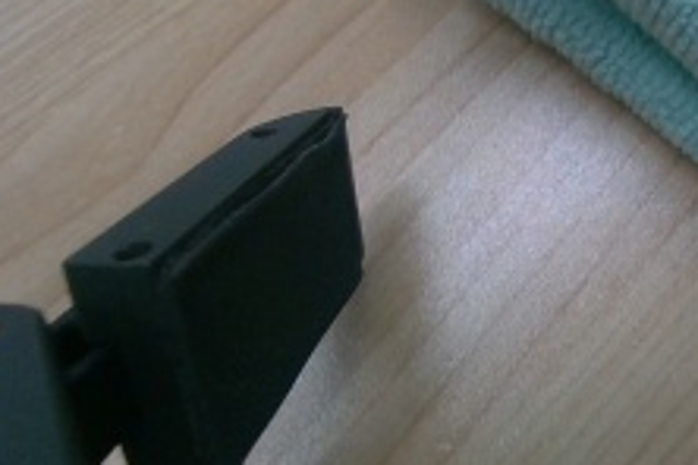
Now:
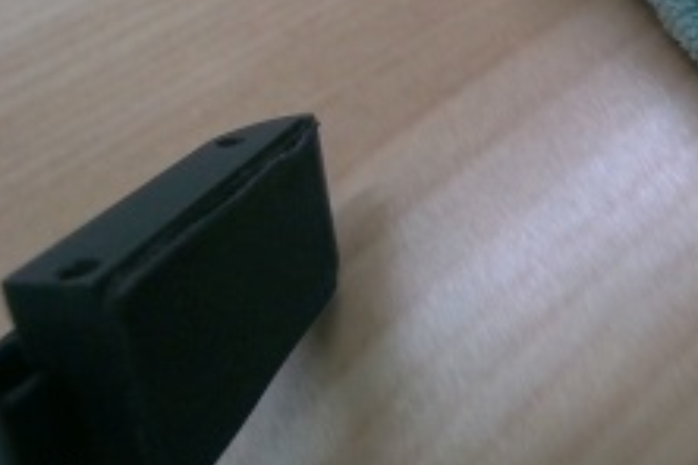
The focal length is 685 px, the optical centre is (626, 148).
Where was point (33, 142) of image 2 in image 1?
out of view
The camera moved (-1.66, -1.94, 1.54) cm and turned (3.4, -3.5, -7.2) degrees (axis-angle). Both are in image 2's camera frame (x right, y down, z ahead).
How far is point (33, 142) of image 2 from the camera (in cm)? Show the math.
Match in image 1: out of view, so can't triangulate
Estimated depth ≈ 10.4 cm
